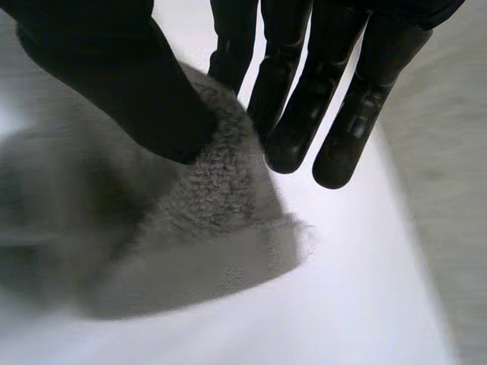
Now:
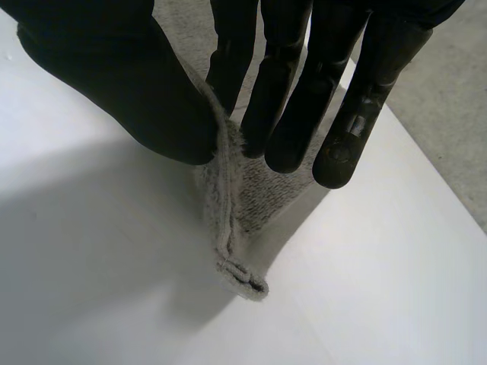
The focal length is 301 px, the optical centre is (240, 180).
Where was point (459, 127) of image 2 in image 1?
[465, 255]
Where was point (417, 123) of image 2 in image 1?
[426, 234]
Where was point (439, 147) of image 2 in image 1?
[440, 265]
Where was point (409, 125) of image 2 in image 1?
[419, 232]
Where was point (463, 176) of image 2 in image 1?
[454, 302]
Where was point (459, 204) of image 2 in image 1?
[441, 328]
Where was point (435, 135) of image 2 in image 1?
[440, 252]
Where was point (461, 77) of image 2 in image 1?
[482, 210]
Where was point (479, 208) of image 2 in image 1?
[460, 339]
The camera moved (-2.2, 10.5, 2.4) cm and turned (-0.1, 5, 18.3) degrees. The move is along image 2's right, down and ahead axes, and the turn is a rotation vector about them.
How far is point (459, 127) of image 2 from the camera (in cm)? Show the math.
Match in image 1: (465, 255)
Lens distortion: small
With the camera's turn undone = (465, 255) rotated by (0.1, -5, -18.3) degrees = (438, 184)
Shift in y = 184 − 127 = 57 px
Pixels from centre = 184 − 180 = 4 px
Depth = (focal length × move down − pixels from centre × move ahead) / shift = (301 × 10.5 − 4 × 2.4) / 57 = (3160.5 − 9.6) / 57 = 3150.9 / 57 = 55.3 cm
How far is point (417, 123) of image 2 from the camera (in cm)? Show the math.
Match in image 1: (426, 234)
Lens distortion: small
With the camera's turn undone = (426, 234) rotated by (0.1, -5, -18.3) degrees = (399, 177)
Shift in y = 177 − 123 = 54 px
Pixels from centre = 177 − 180 = -3 px
Depth = (focal length × move down − pixels from centre × move ahead) / shift = (301 × 10.5 − (-3) × 2.4) / 54 = (3160.5 − (-7.2)) / 54 = 3167.7 / 54 = 58.7 cm
